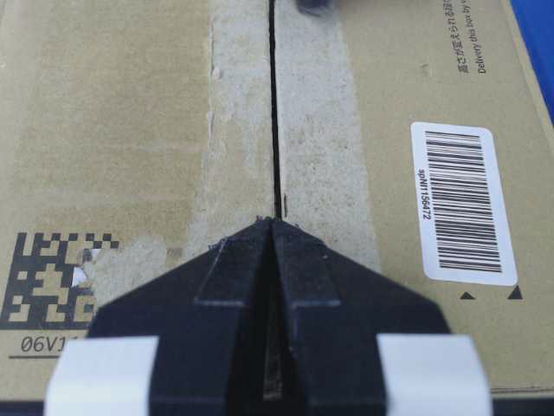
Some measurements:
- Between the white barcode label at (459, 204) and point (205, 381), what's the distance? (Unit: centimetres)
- approx. 12.4 cm
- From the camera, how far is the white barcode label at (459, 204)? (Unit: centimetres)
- approx. 17.9 cm
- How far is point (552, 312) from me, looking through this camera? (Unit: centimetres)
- approx. 16.4 cm
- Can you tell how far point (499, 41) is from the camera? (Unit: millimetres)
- approx. 216 mm
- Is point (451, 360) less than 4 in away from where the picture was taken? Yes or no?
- yes
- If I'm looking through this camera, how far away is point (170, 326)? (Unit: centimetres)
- approx. 8.9 cm
